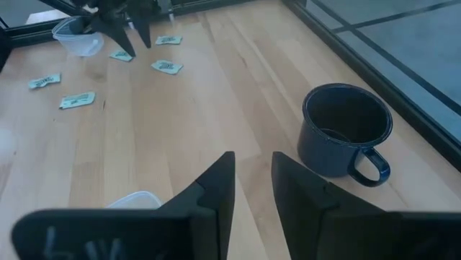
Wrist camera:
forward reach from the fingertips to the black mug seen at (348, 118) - 8.8 inches.
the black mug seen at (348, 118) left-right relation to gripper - Right.
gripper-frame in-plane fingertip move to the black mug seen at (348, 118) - Right by 6.2 inches / down by 1.8 inches.
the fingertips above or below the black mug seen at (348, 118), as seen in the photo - Below.
